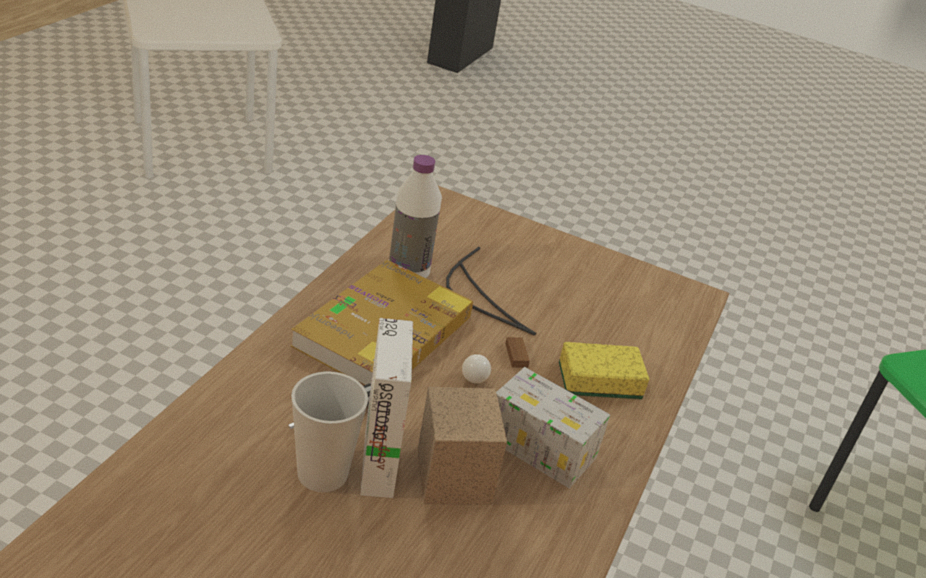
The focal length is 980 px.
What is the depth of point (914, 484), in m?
2.464
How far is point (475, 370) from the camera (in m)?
1.215
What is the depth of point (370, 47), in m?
4.223
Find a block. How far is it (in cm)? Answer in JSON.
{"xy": [517, 352], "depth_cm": 128.2}
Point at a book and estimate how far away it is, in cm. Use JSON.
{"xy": [359, 313], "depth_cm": 127.4}
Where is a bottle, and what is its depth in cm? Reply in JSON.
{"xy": [416, 218], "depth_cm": 133.8}
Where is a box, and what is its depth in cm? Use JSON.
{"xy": [461, 446], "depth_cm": 101.6}
